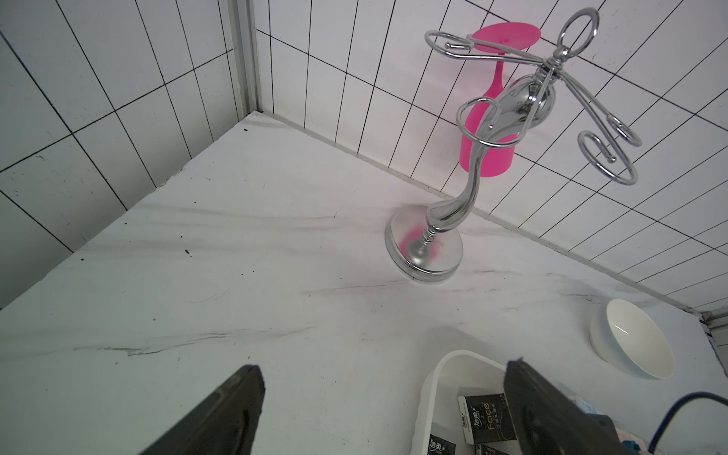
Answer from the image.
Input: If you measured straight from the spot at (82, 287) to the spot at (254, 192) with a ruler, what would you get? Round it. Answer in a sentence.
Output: The 3D distance between the spot at (82, 287) and the spot at (254, 192) comes to 23 centimeters.
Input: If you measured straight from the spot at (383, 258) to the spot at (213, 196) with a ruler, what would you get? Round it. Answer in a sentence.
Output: The 3D distance between the spot at (383, 258) and the spot at (213, 196) comes to 29 centimeters.
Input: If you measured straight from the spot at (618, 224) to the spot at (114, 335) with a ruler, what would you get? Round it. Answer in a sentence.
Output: The 3D distance between the spot at (618, 224) and the spot at (114, 335) comes to 83 centimeters.
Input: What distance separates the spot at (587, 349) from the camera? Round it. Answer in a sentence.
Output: In camera coordinates, the spot at (587, 349) has a depth of 44 centimeters.
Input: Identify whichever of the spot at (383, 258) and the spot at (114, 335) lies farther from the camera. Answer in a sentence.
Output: Between the spot at (383, 258) and the spot at (114, 335), the one lying at greater depth is the spot at (383, 258).
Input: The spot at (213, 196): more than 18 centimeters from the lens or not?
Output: Yep
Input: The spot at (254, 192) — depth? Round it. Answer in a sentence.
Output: The estimated depth of the spot at (254, 192) from the camera is 43 centimeters.
